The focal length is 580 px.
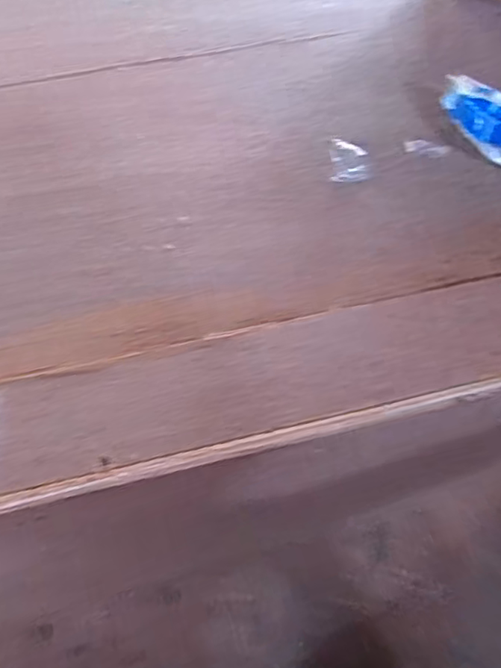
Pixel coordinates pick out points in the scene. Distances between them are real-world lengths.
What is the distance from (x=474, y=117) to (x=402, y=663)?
63.3 cm

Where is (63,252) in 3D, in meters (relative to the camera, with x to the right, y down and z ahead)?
(-0.128, -0.058, 0.401)

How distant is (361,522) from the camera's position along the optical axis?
0.78 m

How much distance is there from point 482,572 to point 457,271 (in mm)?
523

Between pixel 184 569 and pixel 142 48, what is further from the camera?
pixel 184 569

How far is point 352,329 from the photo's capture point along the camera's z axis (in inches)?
14.45

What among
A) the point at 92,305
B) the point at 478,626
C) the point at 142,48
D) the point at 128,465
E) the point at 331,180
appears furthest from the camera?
the point at 478,626

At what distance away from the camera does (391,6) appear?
1.699 feet

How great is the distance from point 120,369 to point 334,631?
533 mm

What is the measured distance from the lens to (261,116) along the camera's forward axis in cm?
45.5

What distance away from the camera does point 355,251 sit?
39.7 cm

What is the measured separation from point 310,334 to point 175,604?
0.50m

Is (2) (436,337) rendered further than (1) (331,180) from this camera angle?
No

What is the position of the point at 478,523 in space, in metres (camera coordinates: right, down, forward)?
(0.294, 0.237, 0.772)

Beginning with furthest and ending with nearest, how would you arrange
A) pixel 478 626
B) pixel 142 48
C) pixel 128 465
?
pixel 478 626 > pixel 142 48 > pixel 128 465

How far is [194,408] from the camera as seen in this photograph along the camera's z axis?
347 millimetres

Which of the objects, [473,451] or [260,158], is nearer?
[260,158]

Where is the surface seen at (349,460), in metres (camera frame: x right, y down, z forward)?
(0.131, 0.159, 0.785)

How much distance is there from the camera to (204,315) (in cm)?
37.5

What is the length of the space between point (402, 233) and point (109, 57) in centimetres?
30.5

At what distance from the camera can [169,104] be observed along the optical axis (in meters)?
0.46

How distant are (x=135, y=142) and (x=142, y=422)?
0.735 ft

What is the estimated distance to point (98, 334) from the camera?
0.37 metres
